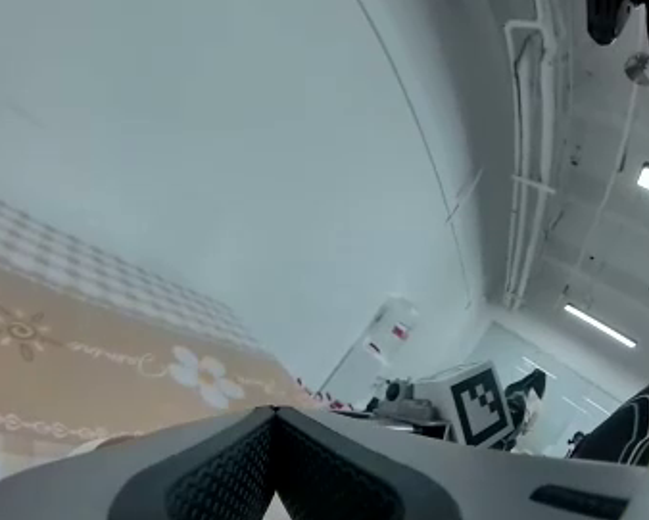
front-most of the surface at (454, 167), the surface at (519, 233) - the surface at (454, 167)
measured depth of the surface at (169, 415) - 0.36 meters
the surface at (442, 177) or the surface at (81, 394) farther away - the surface at (442, 177)
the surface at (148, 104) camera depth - 0.71 meters
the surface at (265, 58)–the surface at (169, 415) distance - 1.10 meters
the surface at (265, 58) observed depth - 0.90 meters
